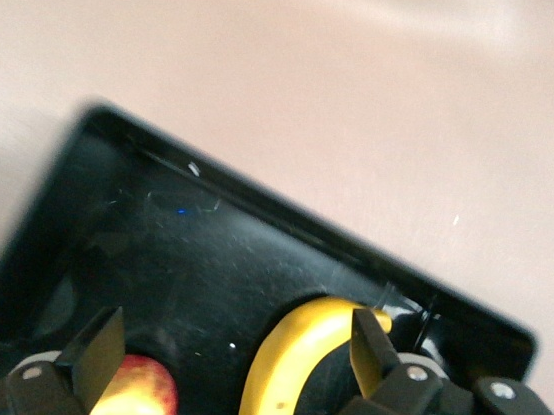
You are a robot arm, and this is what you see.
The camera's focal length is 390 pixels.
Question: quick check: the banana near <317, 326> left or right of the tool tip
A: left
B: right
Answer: B

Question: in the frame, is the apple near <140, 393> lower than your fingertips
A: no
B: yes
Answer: B

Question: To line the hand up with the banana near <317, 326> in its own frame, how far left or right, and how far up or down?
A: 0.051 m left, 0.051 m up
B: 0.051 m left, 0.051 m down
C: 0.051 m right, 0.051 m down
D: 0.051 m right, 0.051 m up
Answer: C

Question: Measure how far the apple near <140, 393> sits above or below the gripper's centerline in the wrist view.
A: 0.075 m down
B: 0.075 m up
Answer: A

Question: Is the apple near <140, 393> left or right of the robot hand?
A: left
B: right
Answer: A

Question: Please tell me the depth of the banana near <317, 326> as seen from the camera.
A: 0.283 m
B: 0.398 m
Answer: A

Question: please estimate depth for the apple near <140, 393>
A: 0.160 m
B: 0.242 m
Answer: B

